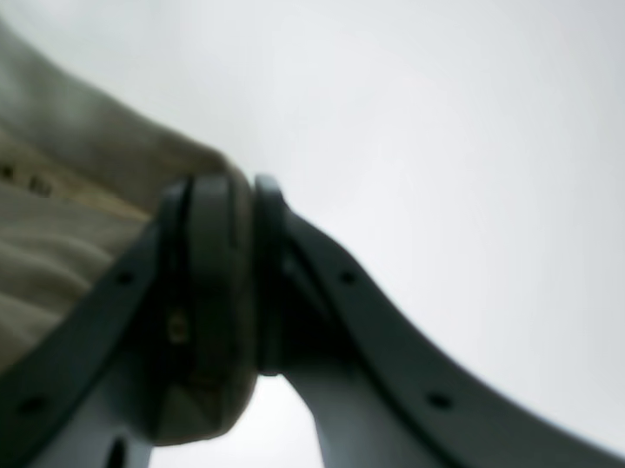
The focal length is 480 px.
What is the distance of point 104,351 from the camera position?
65 millimetres

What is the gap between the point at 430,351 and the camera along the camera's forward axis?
0.233ft

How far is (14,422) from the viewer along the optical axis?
5.1 centimetres

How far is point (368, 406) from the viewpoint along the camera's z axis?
6.8 centimetres

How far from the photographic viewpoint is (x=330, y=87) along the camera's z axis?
0.266 meters

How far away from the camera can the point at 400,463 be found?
0.061 m

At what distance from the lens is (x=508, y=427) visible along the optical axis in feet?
0.193

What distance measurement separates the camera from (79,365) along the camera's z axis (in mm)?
61

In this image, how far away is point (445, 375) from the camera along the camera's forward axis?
0.219 feet
